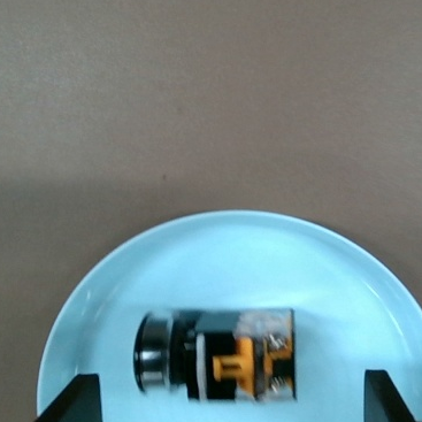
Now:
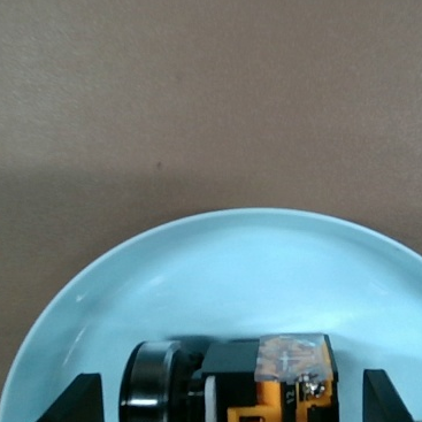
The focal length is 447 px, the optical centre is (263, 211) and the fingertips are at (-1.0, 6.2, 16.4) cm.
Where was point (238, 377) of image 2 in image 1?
[221, 334]
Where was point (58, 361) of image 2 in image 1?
[84, 329]
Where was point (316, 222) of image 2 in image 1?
[286, 222]
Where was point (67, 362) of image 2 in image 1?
[91, 330]
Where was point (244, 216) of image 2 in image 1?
[229, 217]
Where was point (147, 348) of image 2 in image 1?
[154, 316]
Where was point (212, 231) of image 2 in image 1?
[204, 228]
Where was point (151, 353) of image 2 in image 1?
[157, 320]
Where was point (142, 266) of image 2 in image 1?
[148, 255]
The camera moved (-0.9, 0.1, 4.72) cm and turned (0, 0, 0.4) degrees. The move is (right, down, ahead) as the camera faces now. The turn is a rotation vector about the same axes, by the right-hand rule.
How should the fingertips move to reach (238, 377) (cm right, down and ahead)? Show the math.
Same point in image 1: (221, 334)
Lens distortion: small
Without the rotation = (221, 334) rotated by (0, 0, -0.4) degrees = (222, 334)
Shift in y = 334 - 377 = -43 px
Pixels from centre = 334 - 211 = 123 px
Depth = (focal length × move down - pixels from centre × move ahead) / shift = (447 × 0.1 - 123 × 4.72) / (-43) = (44.7 - 580.56) / (-43) = -535.86 / (-43) = 12.5 cm
Right of the camera = (x - centre x) × depth / focal length = (238 - 263) × 12.5 / 447 = -0.7 cm
Down from the camera = (y - centre y) × depth / focal length = (377 - 211) × 12.5 / 447 = 4.6 cm
Offset = (right, down, depth) - fingertips = (-0.7, 4.6, 12.5) - (-1.0, 6.2, 16.4) = (0.3, -1.6, -3.9) cm
Between the fingers? no
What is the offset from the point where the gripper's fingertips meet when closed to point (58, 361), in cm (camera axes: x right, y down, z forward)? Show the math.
Same point in image 1: (84, 329)
Lens distortion: small
Without the rotation = (84, 329) rotated by (0, 0, -0.4) degrees = (85, 330)
Shift in y = 330 - 361 = -31 px
Pixels from centre = 330 - 211 = 119 px
Depth = (focal length × move down - pixels from centre × move ahead) / shift = (447 × 0.1 - 119 × 4.72) / (-31) = (44.7 - 561.68) / (-31) = -516.98 / (-31) = 16.7 cm
Right of the camera = (x - centre x) × depth / focal length = (58 - 263) × 16.7 / 447 = -7.7 cm
Down from the camera = (y - centre y) × depth / focal length = (361 - 211) × 16.7 / 447 = 5.6 cm
Offset = (right, down, depth) - fingertips = (-7.7, 5.6, 16.7) - (-1.0, 6.2, 16.4) = (-6.7, -0.6, 0.3) cm
Between the fingers? no
